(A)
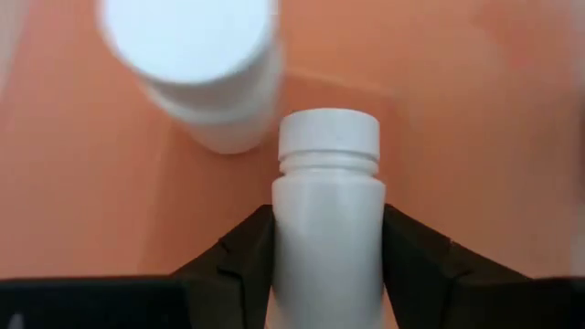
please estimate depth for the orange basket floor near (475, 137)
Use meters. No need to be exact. Approximately 0.14m.
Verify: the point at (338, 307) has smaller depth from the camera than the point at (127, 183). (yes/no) Yes.
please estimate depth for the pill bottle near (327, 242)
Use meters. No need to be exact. Approximately 0.08m.
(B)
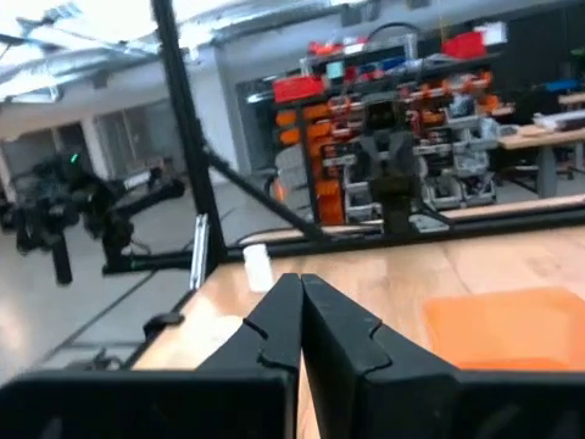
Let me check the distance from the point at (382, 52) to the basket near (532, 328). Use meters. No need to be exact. Approximately 2.53m.
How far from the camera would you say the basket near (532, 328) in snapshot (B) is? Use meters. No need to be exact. Approximately 0.38m.
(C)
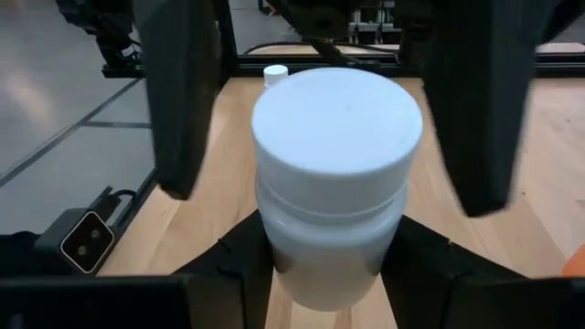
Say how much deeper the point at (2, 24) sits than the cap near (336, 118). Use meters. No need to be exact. Approximately 4.01m.
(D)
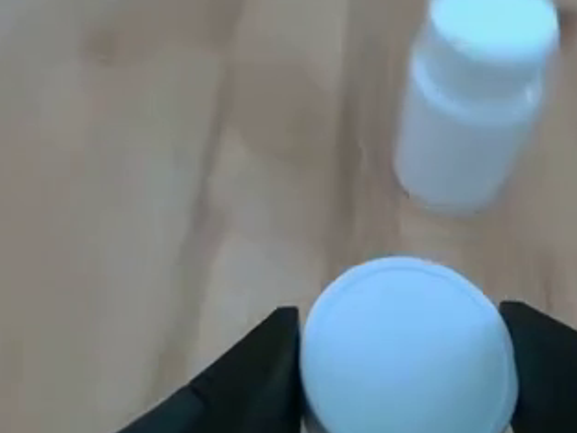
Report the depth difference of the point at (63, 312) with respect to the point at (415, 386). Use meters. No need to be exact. Approximately 0.10m.
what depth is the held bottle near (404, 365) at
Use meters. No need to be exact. Approximately 0.10m.
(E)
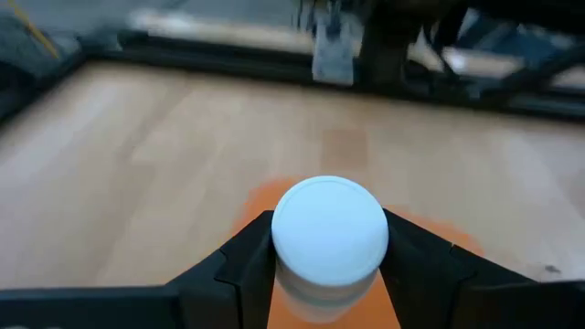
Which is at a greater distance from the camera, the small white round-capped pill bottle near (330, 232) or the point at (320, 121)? The point at (320, 121).
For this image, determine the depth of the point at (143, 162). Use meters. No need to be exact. Approximately 0.27m.
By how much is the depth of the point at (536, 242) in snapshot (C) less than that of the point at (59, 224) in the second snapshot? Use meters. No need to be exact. 0.39m.
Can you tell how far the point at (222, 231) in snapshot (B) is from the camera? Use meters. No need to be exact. Approximately 0.80m.
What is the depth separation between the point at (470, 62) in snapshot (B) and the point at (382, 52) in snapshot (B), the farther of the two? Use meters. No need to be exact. Approximately 0.49m.
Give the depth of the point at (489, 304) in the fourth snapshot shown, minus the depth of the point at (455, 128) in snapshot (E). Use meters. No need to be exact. -0.24m.
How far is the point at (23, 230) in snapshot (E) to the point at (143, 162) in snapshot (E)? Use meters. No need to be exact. Approximately 0.10m.
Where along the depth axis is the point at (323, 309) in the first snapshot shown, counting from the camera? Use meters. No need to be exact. Approximately 0.08m.
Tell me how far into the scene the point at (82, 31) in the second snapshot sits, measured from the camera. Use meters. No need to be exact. Approximately 4.22m.
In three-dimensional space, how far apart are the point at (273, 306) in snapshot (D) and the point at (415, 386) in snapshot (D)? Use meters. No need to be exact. Approximately 0.11m.
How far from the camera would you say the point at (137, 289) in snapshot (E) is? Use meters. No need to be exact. Approximately 0.04m.
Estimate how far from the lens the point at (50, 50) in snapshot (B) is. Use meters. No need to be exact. Approximately 4.31m.
